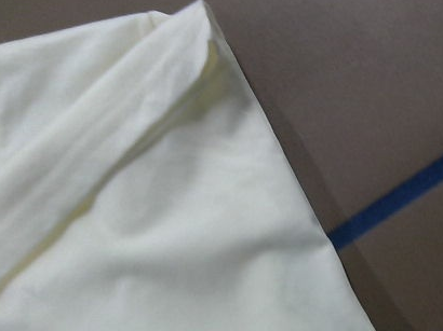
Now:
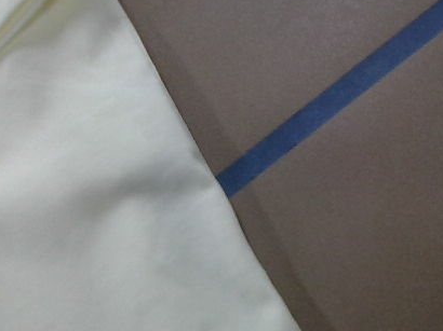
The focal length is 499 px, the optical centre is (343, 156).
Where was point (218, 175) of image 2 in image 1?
[330, 234]
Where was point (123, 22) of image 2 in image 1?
[254, 103]
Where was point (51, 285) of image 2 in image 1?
[206, 310]
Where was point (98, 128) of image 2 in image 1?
[238, 193]
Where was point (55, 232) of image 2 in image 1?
[208, 271]
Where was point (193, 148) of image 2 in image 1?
[312, 215]
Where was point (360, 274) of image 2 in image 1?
[439, 323]
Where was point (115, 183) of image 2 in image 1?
[252, 238]
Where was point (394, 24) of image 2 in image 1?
out of view
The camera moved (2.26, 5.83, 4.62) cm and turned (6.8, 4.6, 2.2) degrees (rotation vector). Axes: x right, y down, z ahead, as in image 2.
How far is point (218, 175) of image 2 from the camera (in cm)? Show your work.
Same point in image 1: (330, 234)
Lens distortion: small
Without the rotation = (330, 234) rotated by (-6.8, -4.6, -2.2) degrees = (293, 298)
Parallax in y = 298 − 175 = 123 px
Pixels from centre = 298 − 156 = 142 px
Depth = (focal length × move down − pixels from centre × move ahead) / parallax = (499 × 5.83 − 142 × 4.62) / 123 = (2909.17 − 656.04) / 123 = 2253.13 / 123 = 18.3 cm
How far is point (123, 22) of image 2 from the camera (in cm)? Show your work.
Same point in image 1: (254, 103)
Lens distortion: small
Without the rotation = (254, 103) rotated by (-6.8, -4.6, -2.2) degrees = (212, 166)
Parallax in y = 166 − 22 = 144 px
Pixels from centre = 166 − 156 = 10 px
Depth = (focal length × move down − pixels from centre × move ahead) / parallax = (499 × 5.83 − 10 × 4.62) / 144 = (2909.17 − 46.2) / 144 = 2862.97 / 144 = 19.9 cm
